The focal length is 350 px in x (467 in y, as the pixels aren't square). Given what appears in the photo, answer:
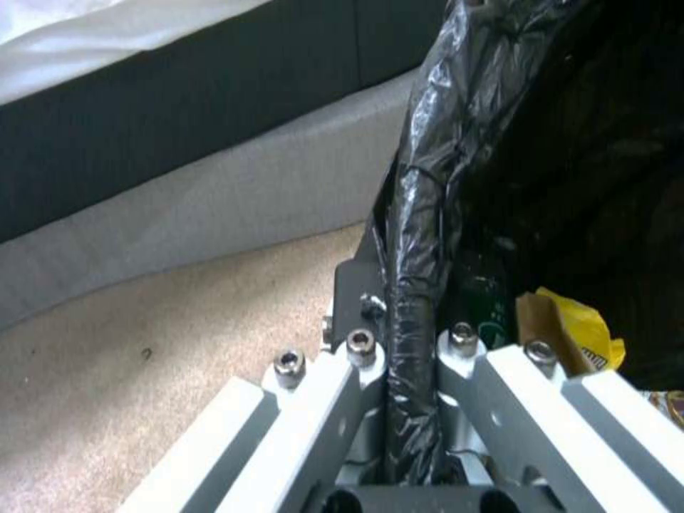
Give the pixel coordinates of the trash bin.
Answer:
(428, 214)

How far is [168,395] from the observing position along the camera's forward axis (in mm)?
480

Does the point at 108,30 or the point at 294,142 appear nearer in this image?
the point at 108,30

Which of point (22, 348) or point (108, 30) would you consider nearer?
point (108, 30)

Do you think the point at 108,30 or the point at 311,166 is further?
the point at 311,166

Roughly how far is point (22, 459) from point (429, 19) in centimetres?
72.1

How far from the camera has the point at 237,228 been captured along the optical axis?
1.891ft

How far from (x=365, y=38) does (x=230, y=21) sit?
18.7 centimetres

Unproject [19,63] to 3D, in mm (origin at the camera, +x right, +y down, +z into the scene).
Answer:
(-308, -141, 328)

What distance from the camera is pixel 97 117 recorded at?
0.390 metres

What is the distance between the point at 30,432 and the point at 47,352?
0.103 meters

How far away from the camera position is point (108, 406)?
0.479 metres

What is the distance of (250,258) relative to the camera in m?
0.610

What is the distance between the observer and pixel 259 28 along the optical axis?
1.371ft

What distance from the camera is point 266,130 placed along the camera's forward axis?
19.47 inches

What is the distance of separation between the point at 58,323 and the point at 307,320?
414mm

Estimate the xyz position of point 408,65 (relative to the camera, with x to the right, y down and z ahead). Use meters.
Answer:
(0.104, -0.227, 0.537)

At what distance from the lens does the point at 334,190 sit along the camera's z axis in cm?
57.4
